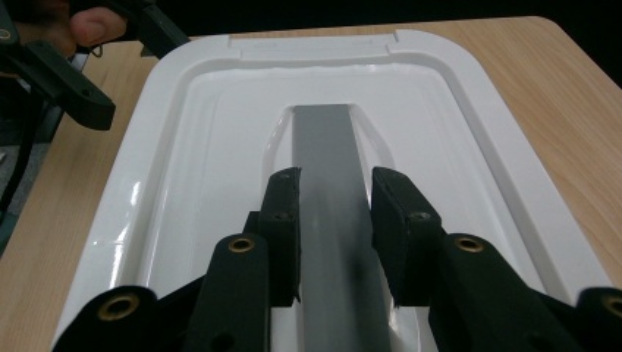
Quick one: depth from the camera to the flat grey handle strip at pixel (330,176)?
4.4 inches
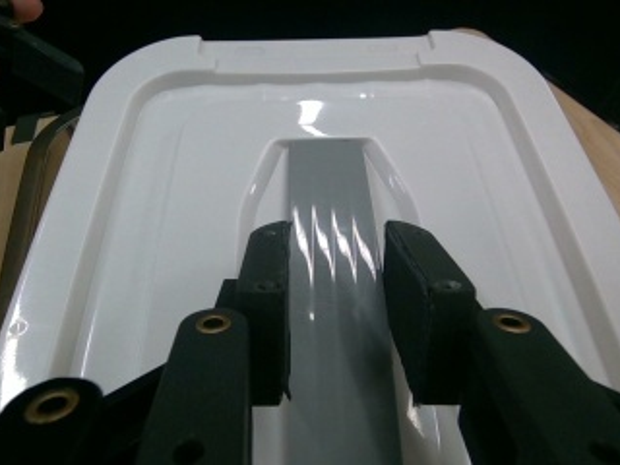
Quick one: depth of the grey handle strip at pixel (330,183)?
5.0 inches
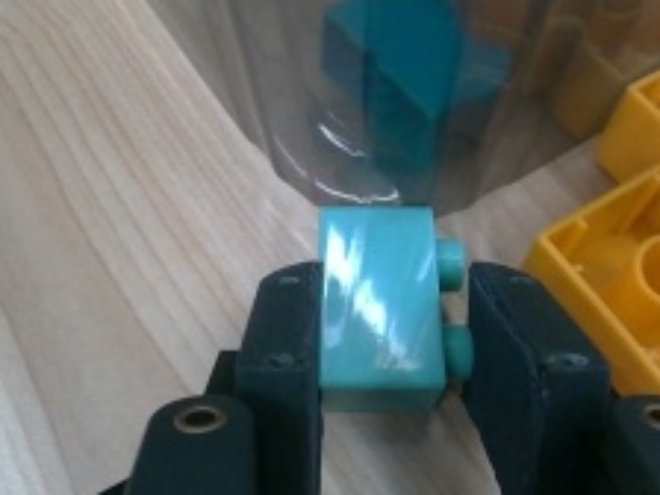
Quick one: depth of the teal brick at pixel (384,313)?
3.5 inches
